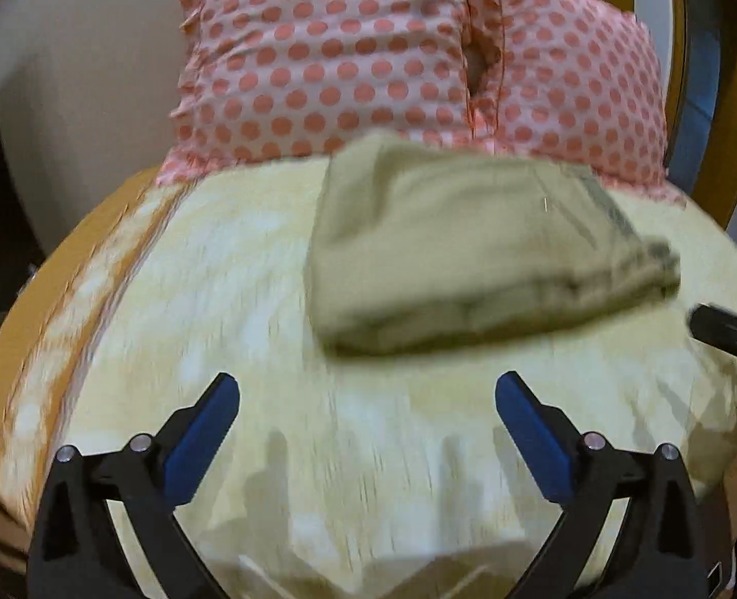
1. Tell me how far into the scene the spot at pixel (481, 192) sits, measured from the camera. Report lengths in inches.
Looks like 10.0 inches.
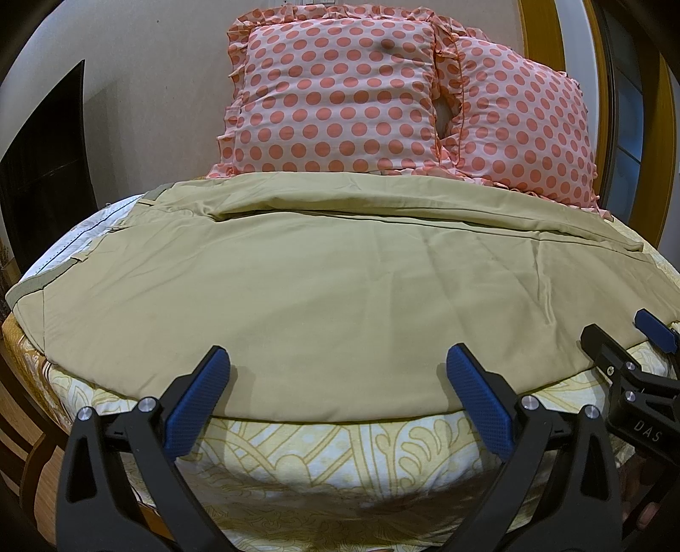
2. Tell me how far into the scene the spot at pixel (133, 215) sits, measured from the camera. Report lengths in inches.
Looks like 11.6 inches.
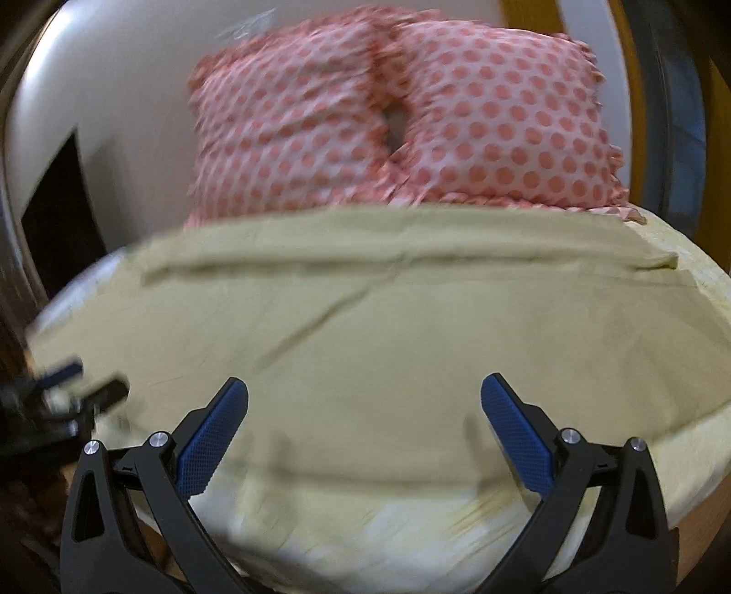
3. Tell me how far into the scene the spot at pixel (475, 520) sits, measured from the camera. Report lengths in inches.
Looks like 3.0 inches.
